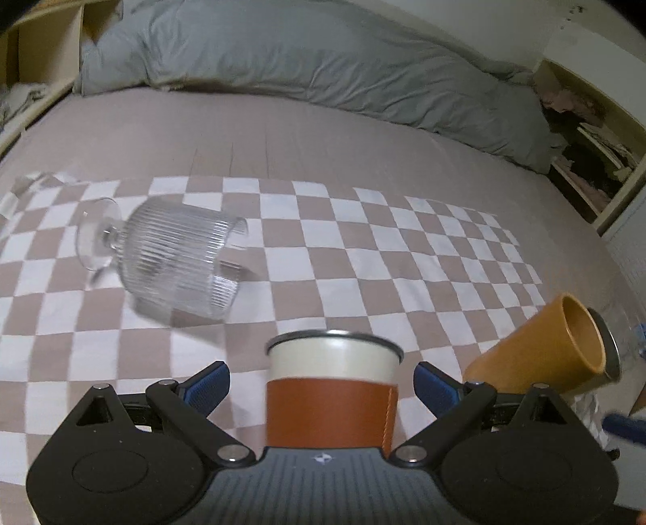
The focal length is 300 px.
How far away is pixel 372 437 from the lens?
0.427 ft

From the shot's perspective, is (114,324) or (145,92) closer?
(114,324)

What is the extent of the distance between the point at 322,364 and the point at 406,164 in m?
0.643

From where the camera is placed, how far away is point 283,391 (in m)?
0.140

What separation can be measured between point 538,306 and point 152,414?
1.504ft

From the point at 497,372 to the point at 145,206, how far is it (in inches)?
11.35

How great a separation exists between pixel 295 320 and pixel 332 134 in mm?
564

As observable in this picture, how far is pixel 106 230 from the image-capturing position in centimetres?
18.8

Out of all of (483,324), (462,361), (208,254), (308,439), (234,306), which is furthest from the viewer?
(483,324)

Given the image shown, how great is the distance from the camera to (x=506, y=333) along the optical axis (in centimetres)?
30.0

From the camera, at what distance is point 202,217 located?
0.571 ft

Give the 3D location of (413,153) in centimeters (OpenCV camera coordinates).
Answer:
(23.7, -37.0, 70.6)

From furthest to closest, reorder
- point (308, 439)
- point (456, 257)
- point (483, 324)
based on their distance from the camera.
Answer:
point (456, 257) → point (483, 324) → point (308, 439)

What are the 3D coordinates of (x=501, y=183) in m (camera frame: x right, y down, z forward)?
(0.583, -0.361, 0.813)

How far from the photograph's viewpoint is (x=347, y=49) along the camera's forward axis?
675mm

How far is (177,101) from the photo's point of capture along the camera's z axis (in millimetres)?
543

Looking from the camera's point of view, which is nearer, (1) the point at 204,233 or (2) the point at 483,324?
(1) the point at 204,233

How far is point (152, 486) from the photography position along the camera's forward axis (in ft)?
0.142

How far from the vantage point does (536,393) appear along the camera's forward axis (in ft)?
0.258

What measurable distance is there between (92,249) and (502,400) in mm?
266

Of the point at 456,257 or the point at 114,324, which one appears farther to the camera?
the point at 456,257

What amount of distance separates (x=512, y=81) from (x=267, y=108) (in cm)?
131.5

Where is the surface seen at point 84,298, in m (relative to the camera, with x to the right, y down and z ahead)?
(-0.187, 0.003, 0.183)
